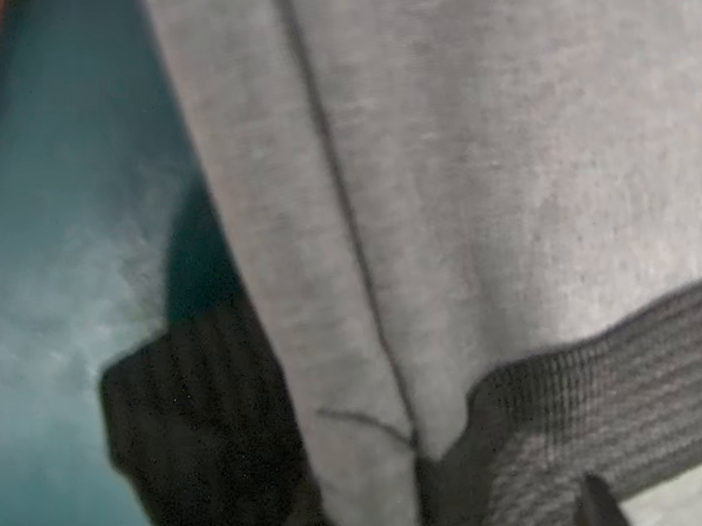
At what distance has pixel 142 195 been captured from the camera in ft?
0.526

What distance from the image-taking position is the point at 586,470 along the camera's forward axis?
0.338 feet

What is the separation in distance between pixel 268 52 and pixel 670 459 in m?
0.098

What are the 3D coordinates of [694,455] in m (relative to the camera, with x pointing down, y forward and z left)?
(0.035, 0.106, -0.067)

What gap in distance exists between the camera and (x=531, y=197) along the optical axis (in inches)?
3.69

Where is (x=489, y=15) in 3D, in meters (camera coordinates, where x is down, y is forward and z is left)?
(-0.035, 0.083, -0.021)

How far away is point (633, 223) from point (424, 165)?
39mm

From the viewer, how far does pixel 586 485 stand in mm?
90

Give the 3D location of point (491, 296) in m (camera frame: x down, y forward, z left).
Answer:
(0.005, 0.100, -0.025)

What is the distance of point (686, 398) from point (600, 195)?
0.140ft

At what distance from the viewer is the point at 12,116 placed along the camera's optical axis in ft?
0.491

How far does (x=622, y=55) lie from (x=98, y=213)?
12.9 centimetres

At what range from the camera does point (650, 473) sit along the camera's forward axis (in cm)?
10.5

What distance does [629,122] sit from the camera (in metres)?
0.088

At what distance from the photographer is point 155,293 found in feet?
0.558

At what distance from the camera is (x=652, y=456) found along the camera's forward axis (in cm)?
10.5
